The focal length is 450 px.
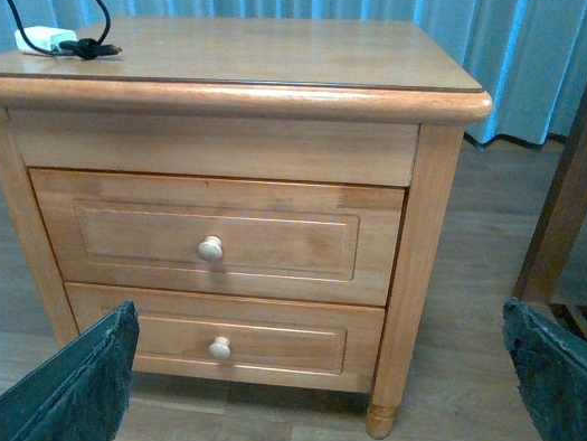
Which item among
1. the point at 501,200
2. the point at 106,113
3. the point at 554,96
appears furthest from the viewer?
the point at 554,96

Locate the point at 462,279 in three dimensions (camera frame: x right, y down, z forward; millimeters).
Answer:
(350, 122, 937)

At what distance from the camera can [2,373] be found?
0.703 metres

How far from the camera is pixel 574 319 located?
777 millimetres

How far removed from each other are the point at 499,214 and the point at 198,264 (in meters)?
0.947

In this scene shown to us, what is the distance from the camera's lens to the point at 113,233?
46.3cm

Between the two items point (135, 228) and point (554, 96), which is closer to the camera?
point (135, 228)

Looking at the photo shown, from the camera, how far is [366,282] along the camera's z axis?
1.534ft

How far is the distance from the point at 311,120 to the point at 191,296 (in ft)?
0.813

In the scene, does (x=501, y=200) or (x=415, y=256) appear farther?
(x=501, y=200)

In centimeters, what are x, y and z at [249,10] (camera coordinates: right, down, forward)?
(-13.7, -65.8, 137.5)

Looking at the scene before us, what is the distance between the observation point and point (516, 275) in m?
0.951

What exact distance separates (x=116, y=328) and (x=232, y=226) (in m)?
0.359

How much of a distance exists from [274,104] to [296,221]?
121mm

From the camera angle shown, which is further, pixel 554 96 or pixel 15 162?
pixel 554 96

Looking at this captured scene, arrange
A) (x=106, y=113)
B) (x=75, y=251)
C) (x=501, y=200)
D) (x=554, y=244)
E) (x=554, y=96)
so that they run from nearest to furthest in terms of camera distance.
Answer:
1. (x=106, y=113)
2. (x=75, y=251)
3. (x=554, y=244)
4. (x=501, y=200)
5. (x=554, y=96)

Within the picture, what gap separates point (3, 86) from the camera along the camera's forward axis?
0.372 metres

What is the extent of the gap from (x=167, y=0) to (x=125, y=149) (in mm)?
1163

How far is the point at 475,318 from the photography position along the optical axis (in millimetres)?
837

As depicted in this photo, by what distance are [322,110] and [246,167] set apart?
90 millimetres

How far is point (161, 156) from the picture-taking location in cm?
40.6

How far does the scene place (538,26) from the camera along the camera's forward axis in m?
1.447

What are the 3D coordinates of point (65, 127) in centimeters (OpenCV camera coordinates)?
(-20.9, -8.6, 39.7)
